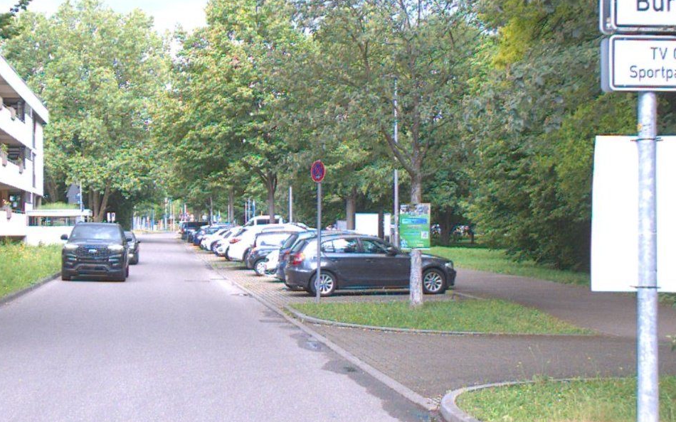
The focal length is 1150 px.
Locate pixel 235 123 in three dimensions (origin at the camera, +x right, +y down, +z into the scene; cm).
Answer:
(-406, -328, 4535)

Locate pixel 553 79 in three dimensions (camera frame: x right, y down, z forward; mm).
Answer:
(1794, -1054, 9893)

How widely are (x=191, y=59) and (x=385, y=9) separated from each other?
81.4 ft

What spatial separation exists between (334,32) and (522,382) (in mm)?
10289

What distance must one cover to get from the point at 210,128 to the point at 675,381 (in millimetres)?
34252

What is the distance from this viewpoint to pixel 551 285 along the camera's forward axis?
95.6 feet

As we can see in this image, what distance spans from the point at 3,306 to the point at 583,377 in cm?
1398

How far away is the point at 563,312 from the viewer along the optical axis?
2240cm

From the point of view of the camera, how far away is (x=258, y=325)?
65.2 ft

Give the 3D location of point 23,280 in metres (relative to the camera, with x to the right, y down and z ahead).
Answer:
(-7.76, 1.63, 27.79)

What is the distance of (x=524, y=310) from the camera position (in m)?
22.0

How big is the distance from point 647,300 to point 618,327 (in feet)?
17.2

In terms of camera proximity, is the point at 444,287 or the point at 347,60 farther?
the point at 444,287

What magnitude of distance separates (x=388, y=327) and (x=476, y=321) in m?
1.81

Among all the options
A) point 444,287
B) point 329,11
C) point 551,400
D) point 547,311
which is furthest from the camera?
point 444,287

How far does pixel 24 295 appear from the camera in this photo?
86.5 feet

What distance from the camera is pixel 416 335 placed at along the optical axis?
59.8 ft

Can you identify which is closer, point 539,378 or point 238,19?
point 539,378

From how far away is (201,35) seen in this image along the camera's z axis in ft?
164

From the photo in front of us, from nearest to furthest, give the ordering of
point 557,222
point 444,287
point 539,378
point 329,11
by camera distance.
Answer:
point 539,378 < point 329,11 < point 444,287 < point 557,222

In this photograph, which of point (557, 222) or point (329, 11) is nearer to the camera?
point (329, 11)

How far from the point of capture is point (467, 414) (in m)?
9.68

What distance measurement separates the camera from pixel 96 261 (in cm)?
3425
